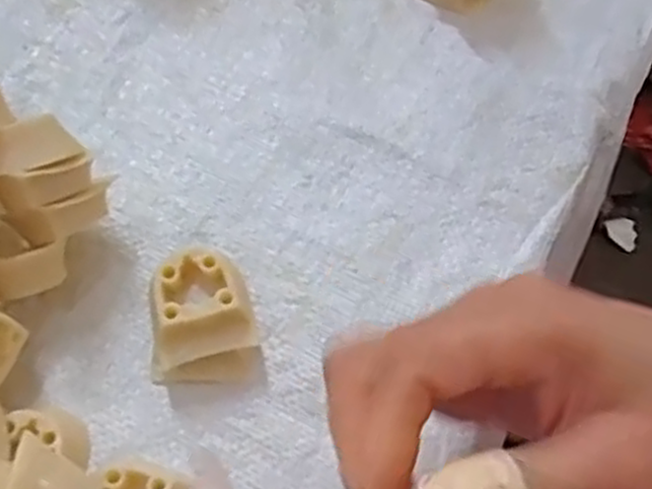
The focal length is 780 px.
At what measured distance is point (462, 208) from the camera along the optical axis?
1.163 ft

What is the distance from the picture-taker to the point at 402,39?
1.329 ft

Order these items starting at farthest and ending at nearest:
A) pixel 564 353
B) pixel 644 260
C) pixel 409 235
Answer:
1. pixel 644 260
2. pixel 409 235
3. pixel 564 353

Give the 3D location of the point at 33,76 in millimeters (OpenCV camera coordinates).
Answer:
(-147, -84, 388)

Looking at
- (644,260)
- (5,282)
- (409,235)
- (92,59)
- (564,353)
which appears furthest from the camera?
(644,260)

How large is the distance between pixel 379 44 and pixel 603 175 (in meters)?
0.131

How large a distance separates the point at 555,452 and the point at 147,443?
6.77 inches

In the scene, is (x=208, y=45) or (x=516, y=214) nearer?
(x=516, y=214)

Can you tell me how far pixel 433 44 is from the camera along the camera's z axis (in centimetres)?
40.5

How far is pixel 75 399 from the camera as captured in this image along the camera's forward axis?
306mm

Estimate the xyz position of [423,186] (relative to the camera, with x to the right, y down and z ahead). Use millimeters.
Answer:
(45, -26, 360)

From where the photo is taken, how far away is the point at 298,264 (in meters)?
0.339

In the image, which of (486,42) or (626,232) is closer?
(486,42)

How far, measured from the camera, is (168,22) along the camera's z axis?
412 mm

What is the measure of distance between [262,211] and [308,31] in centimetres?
11.1

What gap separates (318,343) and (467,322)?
0.141 m

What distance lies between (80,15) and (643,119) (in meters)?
1.055

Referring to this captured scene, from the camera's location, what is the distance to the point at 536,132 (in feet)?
1.233

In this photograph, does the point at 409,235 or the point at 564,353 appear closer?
the point at 564,353

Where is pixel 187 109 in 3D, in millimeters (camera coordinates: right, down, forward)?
(-68, -66, 382)

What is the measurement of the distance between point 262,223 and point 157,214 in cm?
4.8

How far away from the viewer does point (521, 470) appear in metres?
0.181

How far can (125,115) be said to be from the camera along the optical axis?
37.9 centimetres
